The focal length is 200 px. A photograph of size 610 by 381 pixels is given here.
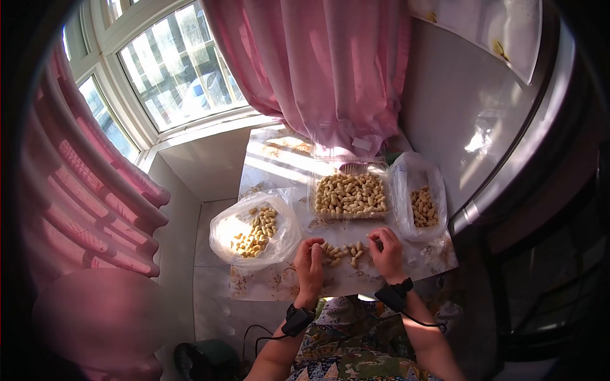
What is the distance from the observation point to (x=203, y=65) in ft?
2.009

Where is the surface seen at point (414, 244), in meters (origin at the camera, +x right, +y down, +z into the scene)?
(0.255, 0.150, 0.442)

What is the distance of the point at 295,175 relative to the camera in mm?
591

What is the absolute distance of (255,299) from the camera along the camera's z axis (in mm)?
395

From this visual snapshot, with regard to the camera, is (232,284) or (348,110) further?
(348,110)

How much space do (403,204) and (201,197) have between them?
46.68 inches

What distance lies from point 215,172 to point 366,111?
2.652 feet

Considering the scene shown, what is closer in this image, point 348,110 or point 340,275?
point 340,275

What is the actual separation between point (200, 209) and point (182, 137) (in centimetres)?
55.5

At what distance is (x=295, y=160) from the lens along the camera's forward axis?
2.055 ft

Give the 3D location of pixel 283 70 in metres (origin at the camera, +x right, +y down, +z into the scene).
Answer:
(-0.100, -0.361, 0.521)

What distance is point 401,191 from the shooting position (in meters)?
0.456

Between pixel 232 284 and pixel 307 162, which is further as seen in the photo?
pixel 307 162

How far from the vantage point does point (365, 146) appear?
58.7cm

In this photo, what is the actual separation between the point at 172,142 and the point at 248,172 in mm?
567

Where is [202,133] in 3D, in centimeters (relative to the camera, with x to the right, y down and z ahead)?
(-53.6, -25.4, 78.7)

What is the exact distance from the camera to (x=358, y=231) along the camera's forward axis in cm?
47.6

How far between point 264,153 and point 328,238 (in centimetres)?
36.9

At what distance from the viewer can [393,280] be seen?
361mm

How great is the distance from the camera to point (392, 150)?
0.623 m

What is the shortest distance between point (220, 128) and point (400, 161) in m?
0.756
